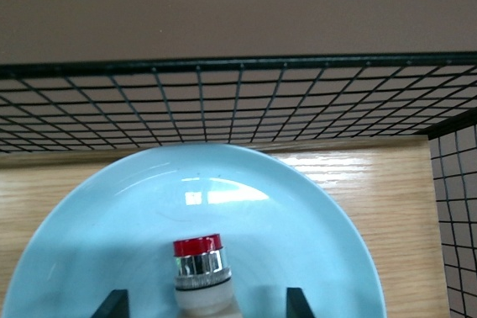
is it lined up with the plate at (82, 225) within 5 centimetres or not
Nope
Before approaching the red button at (200, 279), how far must I move horizontally and vertically to be lined up?
Left 0.3 centimetres / up 1.6 centimetres
Give me the depth of the plate at (82, 225).
Approx. 16.9 centimetres
How much distance separates the camera from the red button at (200, 279)?
Approx. 15.0 centimetres
